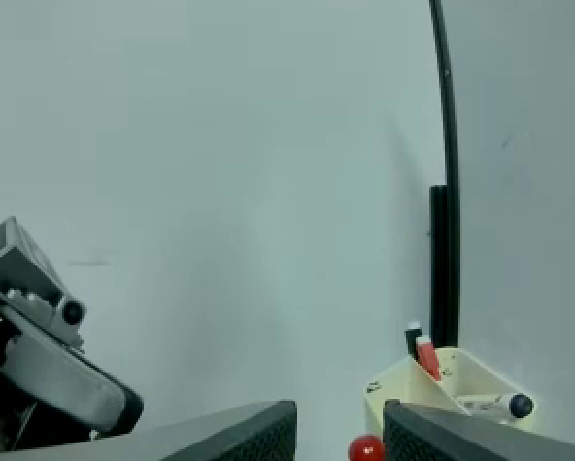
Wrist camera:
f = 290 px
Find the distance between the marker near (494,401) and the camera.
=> 143 millimetres from the camera.
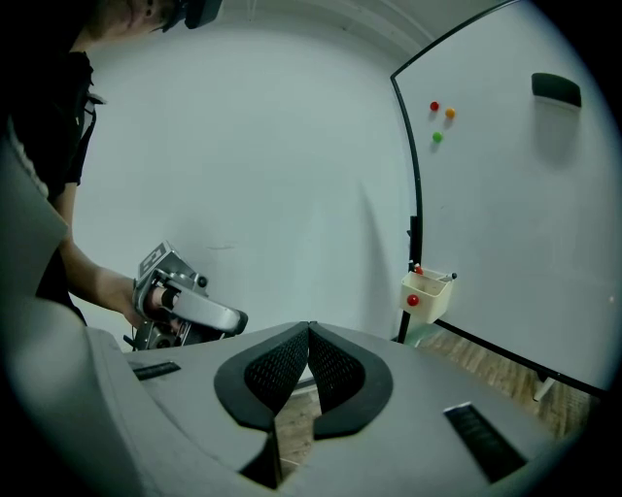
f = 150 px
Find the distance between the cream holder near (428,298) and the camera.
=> 281 millimetres from the camera.
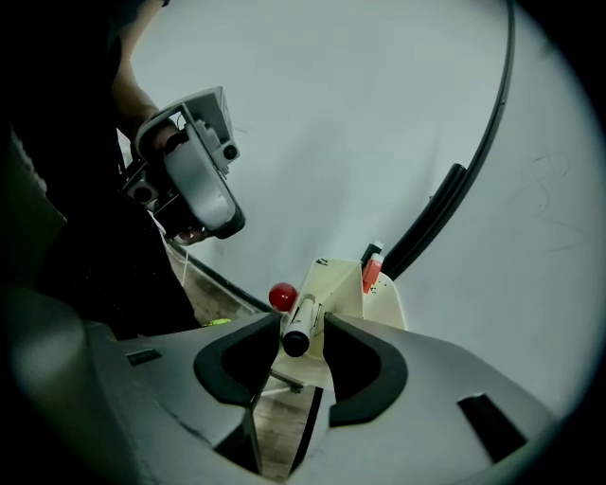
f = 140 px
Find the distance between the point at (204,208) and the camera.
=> 71 millimetres from the camera.
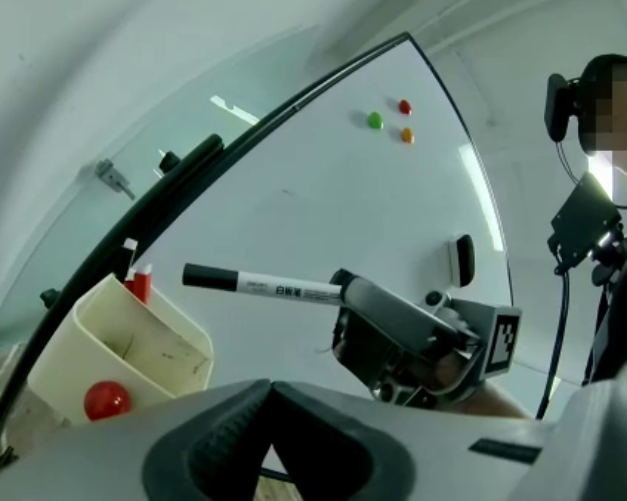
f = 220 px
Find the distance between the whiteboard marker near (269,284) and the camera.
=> 160 millimetres from the camera.
